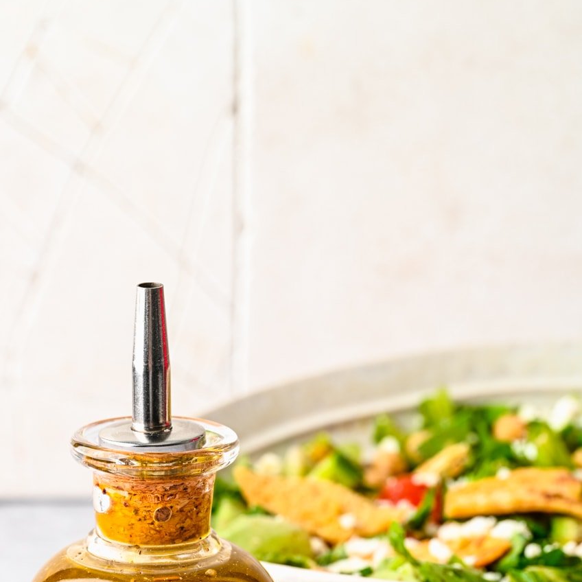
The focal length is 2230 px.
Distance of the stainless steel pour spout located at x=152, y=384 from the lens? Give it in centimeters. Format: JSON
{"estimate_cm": 53.6}

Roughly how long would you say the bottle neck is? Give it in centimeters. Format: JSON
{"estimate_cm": 2.9}

